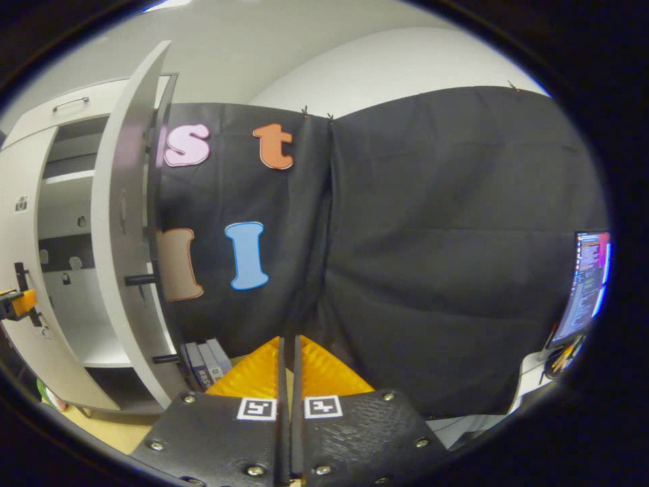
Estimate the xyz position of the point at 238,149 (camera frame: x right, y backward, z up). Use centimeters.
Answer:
(-35.3, -81.6, 46.8)

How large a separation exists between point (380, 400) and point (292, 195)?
0.98 metres

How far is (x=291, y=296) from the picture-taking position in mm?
963

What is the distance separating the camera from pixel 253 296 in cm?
86.0

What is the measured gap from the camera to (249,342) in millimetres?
845

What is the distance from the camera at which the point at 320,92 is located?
4.401 feet

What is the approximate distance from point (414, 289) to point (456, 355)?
335 mm

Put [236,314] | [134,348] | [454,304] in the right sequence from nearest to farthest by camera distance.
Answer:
[134,348]
[454,304]
[236,314]

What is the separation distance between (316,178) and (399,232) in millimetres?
501

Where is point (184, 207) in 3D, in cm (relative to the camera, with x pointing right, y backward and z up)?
(-50.7, -67.2, 15.7)

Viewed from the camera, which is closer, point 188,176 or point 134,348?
point 134,348

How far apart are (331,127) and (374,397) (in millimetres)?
1379

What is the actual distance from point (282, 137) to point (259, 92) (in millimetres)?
1975

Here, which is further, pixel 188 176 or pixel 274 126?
pixel 274 126

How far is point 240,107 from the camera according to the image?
2.729ft

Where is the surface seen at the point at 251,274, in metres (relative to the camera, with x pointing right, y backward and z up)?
(-0.296, -0.845, -0.143)

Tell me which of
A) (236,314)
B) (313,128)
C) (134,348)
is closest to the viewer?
(134,348)

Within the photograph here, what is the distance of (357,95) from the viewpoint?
43.14 inches

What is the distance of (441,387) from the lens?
57.3 cm

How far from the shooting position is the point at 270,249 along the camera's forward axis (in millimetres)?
908

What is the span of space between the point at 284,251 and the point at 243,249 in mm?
189

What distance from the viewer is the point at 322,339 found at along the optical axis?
3.620ft

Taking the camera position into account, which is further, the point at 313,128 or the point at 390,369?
the point at 313,128
